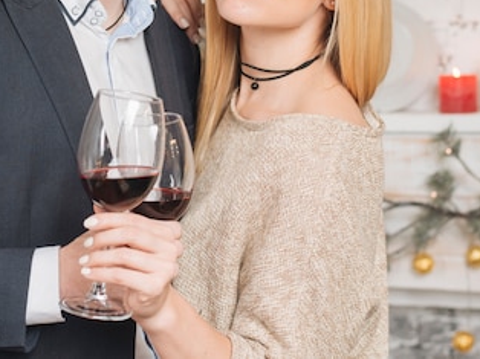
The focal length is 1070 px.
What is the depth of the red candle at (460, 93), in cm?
290.2
